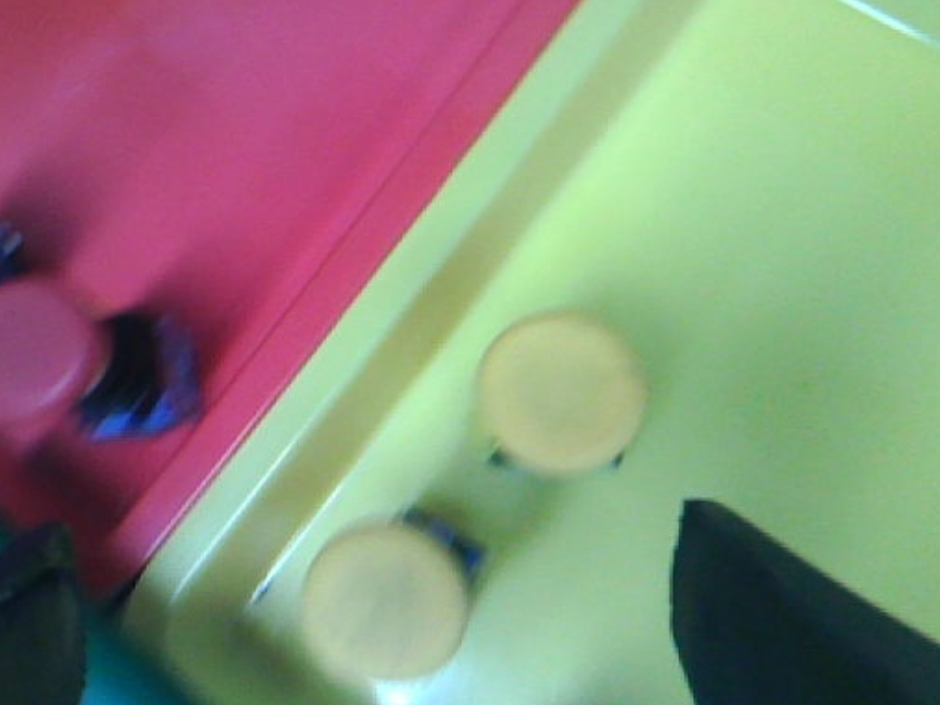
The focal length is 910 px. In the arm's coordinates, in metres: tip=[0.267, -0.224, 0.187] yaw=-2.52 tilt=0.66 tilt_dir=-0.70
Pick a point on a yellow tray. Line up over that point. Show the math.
Yellow tray: pixel (720, 173)
Going straight down, the gripper lands at: (469, 587)
Offset right in the picture: about 0.077 m
Offset up in the picture: about 0.123 m
Picture right, in the arm's axes = (cos(yaw), sin(yaw)) = (cos(-2.52), sin(-2.52)) = (-0.813, -0.582)
Picture up, in the arm's axes = (-sin(yaw), cos(yaw)) = (0.582, -0.813)
Move = offset right * picture right + offset up * picture up = 0.077 * (-0.813, -0.582) + 0.123 * (0.582, -0.813) = (0.009, -0.145) m
Goal = tip + move = (0.267, -0.224) + (0.009, -0.145) = (0.276, -0.369) m
Distance to move = sqrt(0.009^2 + (-0.145)^2) = 0.145 m
Lined up before moving (within 0.02 m)? 0.145 >= 0.02, so no
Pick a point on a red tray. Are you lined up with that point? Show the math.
Red tray: pixel (214, 104)
Going straight down, the gripper lands at: (469, 587)
Offset right in the picture: about -0.088 m
Offset up in the picture: about 0.167 m
Picture right, in the arm's axes = (cos(yaw), sin(yaw)) = (cos(-2.52), sin(-2.52)) = (-0.813, -0.582)
Picture up, in the arm's axes = (-sin(yaw), cos(yaw)) = (0.582, -0.813)
Move = offset right * picture right + offset up * picture up = -0.088 * (-0.813, -0.582) + 0.167 * (0.582, -0.813) = (0.169, -0.085) m
Goal = tip + move = (0.267, -0.224) + (0.169, -0.085) = (0.436, -0.309) m
Distance to move = sqrt(0.169^2 + (-0.085)^2) = 0.189 m
Lined up (within 0.02 m)? 0.189 >= 0.02, so no
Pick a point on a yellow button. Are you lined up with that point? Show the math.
Yellow button: pixel (560, 386)
Going straight down, the gripper lands at: (469, 587)
Offset right in the picture: about 0.024 m
Offset up in the picture: about 0.043 m
Picture right, in the arm's axes = (cos(yaw), sin(yaw)) = (cos(-2.52), sin(-2.52)) = (-0.813, -0.582)
Picture up, in the arm's axes = (-sin(yaw), cos(yaw)) = (0.582, -0.813)
Move = offset right * picture right + offset up * picture up = 0.024 * (-0.813, -0.582) + 0.043 * (0.582, -0.813) = (0.006, -0.049) m
Goal = tip + move = (0.267, -0.224) + (0.006, -0.049) = (0.273, -0.273) m
Distance to move = sqrt(0.006^2 + (-0.049)^2) = 0.049 m
Lined up (within 0.02 m)? 0.049 >= 0.02, so no
